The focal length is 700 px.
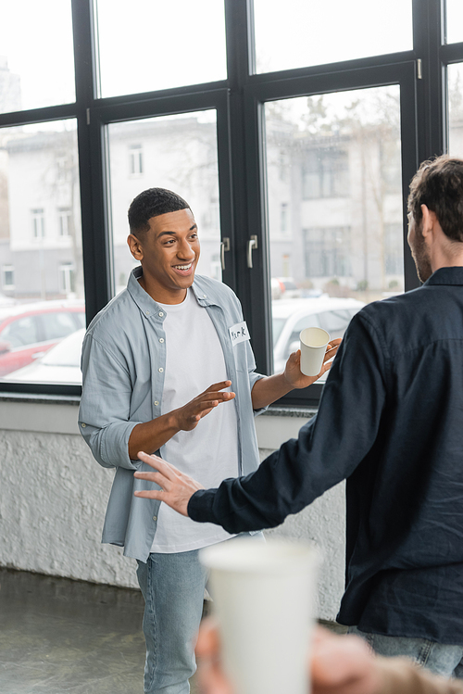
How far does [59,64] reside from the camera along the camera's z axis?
3.55m

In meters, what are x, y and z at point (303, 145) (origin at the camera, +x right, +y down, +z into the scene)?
(0.31, -0.86, 3.02)

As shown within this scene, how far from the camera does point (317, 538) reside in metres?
3.00

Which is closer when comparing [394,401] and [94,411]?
[394,401]

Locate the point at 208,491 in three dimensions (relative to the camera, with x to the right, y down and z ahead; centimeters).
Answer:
(-4, 25, 123)

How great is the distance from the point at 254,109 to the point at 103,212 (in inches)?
35.1

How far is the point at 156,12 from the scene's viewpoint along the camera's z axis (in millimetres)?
3293

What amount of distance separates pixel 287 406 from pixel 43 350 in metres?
1.40

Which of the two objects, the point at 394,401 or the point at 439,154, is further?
the point at 439,154

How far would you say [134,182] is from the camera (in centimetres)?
340

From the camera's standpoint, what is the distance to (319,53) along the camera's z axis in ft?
9.62

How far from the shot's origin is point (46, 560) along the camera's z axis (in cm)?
356

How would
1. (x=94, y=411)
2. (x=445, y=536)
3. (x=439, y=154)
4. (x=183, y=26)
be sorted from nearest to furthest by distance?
(x=445, y=536)
(x=94, y=411)
(x=439, y=154)
(x=183, y=26)

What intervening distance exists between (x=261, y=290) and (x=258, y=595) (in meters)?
2.75

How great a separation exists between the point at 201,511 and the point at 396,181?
201 centimetres

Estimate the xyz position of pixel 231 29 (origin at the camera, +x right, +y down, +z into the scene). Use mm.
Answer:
(-2, -1383, 3068)

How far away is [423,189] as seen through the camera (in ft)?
3.87

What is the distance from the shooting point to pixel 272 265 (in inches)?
123

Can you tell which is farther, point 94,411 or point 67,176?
point 67,176

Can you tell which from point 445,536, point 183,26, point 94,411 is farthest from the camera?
point 183,26

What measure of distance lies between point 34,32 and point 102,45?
45 cm

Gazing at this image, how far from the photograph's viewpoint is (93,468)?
11.2ft

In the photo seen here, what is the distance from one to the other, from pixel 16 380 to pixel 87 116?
4.65 feet
